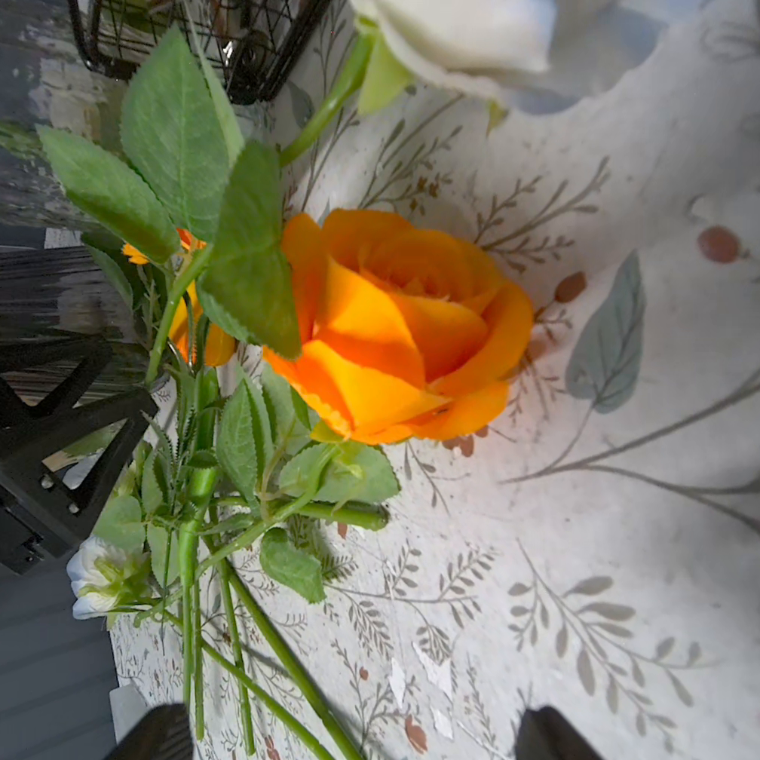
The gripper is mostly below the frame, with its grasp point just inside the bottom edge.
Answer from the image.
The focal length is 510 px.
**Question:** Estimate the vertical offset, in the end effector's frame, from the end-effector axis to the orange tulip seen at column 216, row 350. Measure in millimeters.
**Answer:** 12 up

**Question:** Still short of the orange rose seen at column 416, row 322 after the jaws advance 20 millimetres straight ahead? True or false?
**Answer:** True.

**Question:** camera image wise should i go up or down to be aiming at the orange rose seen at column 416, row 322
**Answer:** up

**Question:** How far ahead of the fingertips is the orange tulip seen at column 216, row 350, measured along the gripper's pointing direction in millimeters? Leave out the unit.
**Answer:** 187

